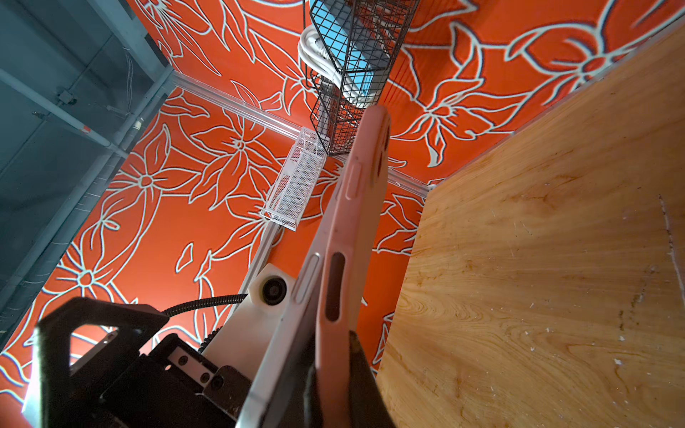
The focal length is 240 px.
1. Where along the depth axis is pixel [464, 248], counting from the camera? Tell me briefly.
Depth: 0.478 m.
2. How far does the camera sit from pixel [91, 385]? Tell me briefly.
Approximately 0.134 m.
3. Depth estimate for pixel [69, 274], please. Tell me briefly.
It's roughly 0.669 m from the lens.
